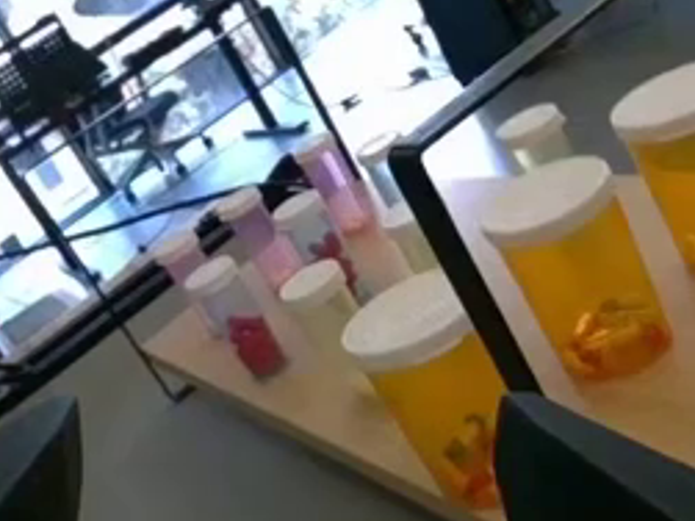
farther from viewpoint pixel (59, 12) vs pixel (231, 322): pixel (59, 12)
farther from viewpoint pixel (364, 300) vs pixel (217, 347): pixel (217, 347)
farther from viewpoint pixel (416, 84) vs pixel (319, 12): pixel (319, 12)
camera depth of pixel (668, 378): 0.29 m
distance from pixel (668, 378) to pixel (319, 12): 3.64 m
